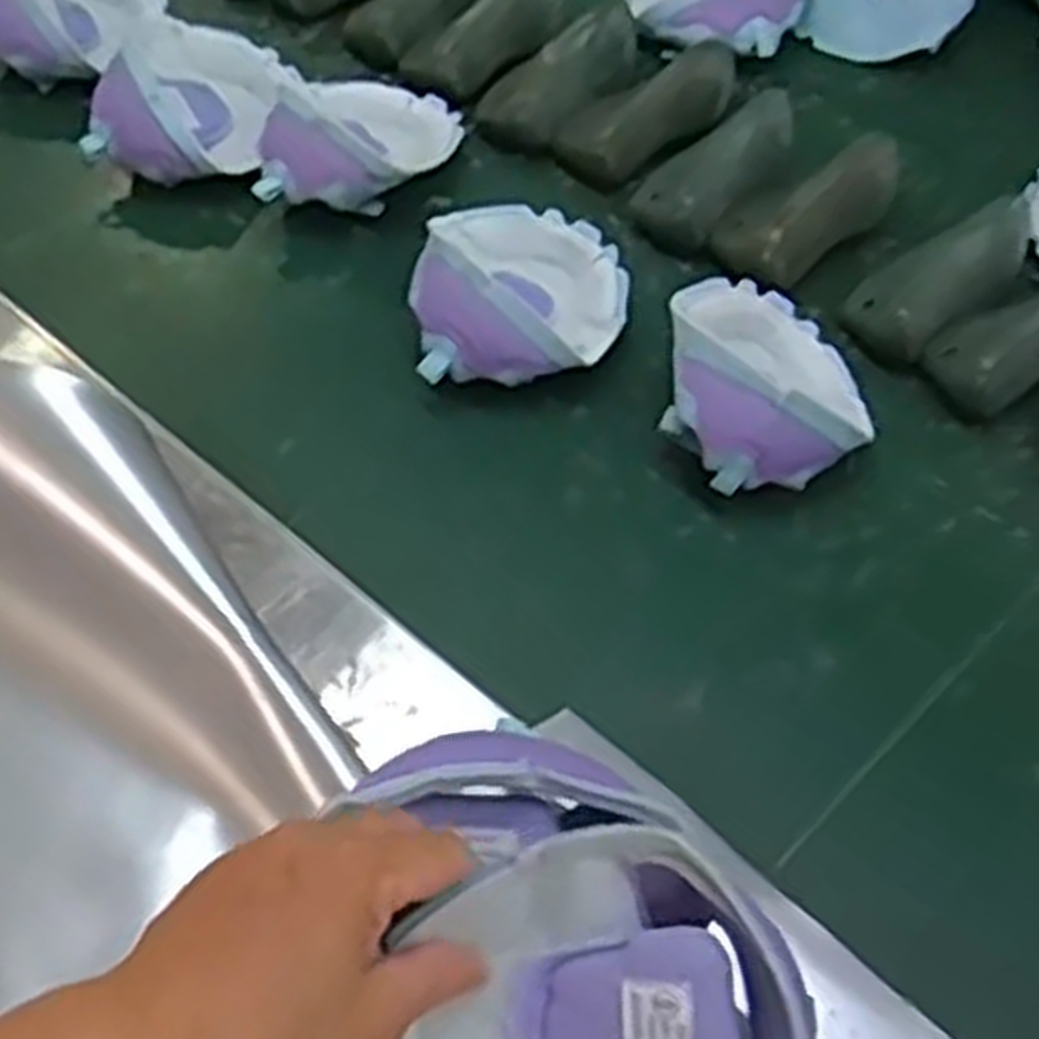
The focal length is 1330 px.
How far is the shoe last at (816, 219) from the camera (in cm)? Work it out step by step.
Endpoints: (729, 268), (896, 143)
Actual size ≈ 13.2 cm
Size in the image = √((896 − 729)² + (268 − 143)²) = 209 px
Distance = focal length × actual size / size in the image = 1330 × 13.2 / 209 = 84.0 cm
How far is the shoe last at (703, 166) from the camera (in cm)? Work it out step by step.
Endpoints: (647, 232), (788, 95)
Actual size ≈ 12.9 cm
Size in the image = √((788 − 647)² + (232 − 95)²) = 197 px
Distance = focal length × actual size / size in the image = 1330 × 12.9 / 197 = 87.1 cm
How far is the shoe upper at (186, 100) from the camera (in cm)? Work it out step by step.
Endpoints: (91, 97), (260, 162)
Actual size ≈ 12.2 cm
Size in the image = √((260 − 91)² + (162 − 97)²) = 181 px
Distance = focal length × actual size / size in the image = 1330 × 12.2 / 181 = 89.6 cm
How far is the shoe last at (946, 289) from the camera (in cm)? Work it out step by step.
Endpoints: (858, 342), (1029, 207)
Actual size ≈ 13.1 cm
Size in the image = √((1029 − 858)² + (342 − 207)²) = 218 px
Distance = focal length × actual size / size in the image = 1330 × 13.1 / 218 = 79.9 cm
